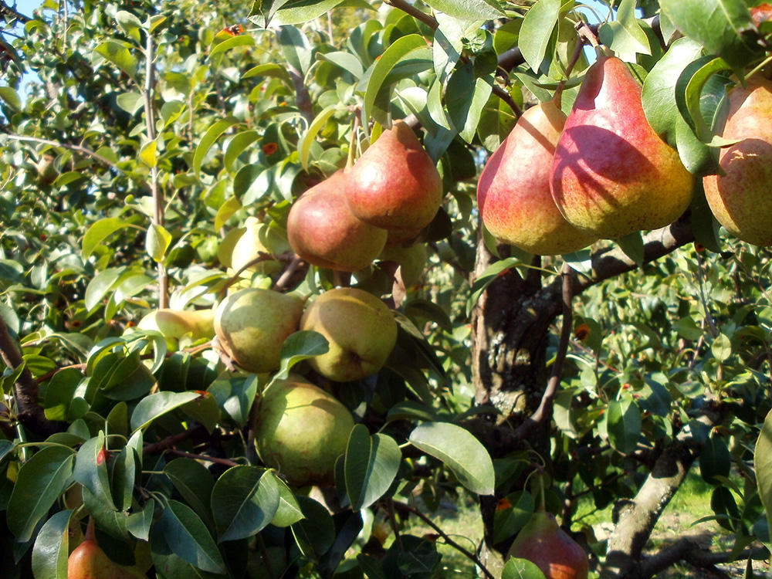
Edge to edge, the ripe pear at [615, 160] spans 67 millimetres.
The real width of the yellow green pear at [301, 431] is roughly 78 millimetres.
The ripe pear at [615, 160] lies at roughly 531 millimetres from the camera.
When the green leaf at [38, 489] and the twig at [558, 361] are compared by distance to the camera, the closer is the green leaf.
The camera sees the yellow green pear at [301, 431] at a depth of 756 millimetres.
